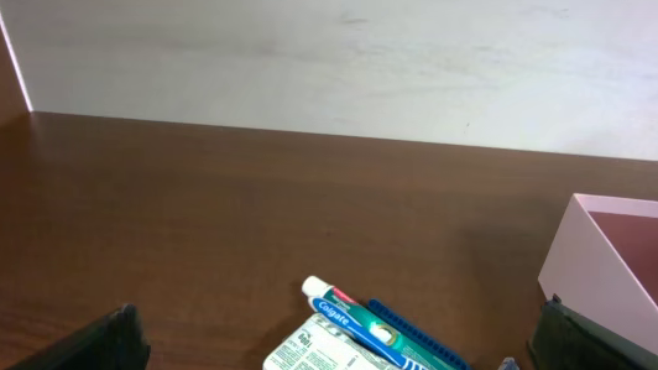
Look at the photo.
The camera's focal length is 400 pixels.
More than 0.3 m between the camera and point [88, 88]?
yes
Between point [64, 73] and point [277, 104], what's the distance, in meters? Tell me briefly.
The distance from point [64, 73] to point [277, 104] is 0.334 m.
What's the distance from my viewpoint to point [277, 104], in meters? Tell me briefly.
Measured from the camera, point [277, 104] is 0.616 m away.
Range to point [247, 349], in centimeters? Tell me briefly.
The distance from the camera to point [247, 349] is 29.0 cm.
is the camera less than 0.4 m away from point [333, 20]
no
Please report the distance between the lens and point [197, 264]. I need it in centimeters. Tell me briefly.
The estimated depth of point [197, 264] from the camera is 36.6 cm.
